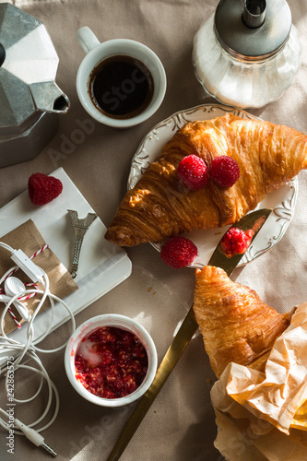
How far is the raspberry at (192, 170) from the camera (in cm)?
56.5
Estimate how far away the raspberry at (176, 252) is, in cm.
58.8
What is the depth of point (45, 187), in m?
0.598
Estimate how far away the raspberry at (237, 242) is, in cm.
59.4
